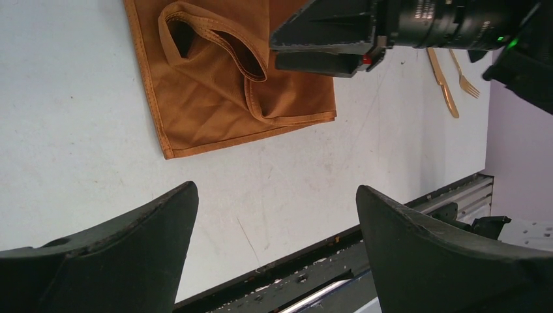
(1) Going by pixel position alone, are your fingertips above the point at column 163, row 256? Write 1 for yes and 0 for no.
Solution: 1
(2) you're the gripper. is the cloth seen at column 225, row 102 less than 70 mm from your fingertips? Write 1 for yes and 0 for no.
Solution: 0
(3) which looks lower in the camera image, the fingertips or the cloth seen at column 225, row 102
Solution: the fingertips
